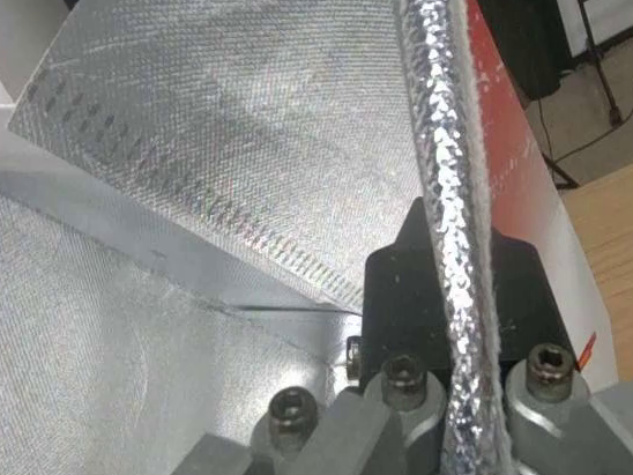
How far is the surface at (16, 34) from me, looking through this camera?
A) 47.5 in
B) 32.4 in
B)
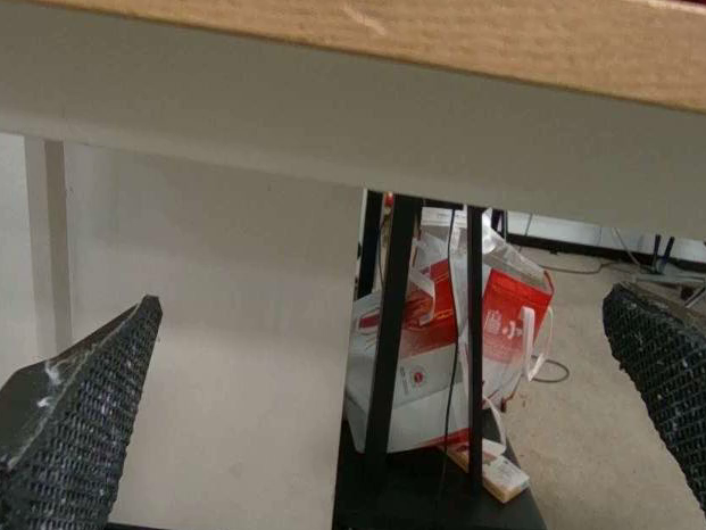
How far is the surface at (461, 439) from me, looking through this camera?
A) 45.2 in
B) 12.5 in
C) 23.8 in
A)
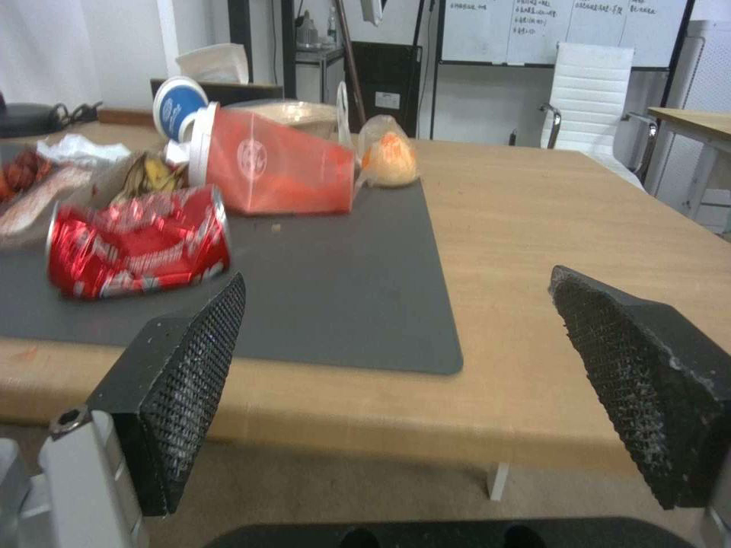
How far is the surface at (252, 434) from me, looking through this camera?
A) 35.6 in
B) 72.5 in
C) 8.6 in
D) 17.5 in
C)
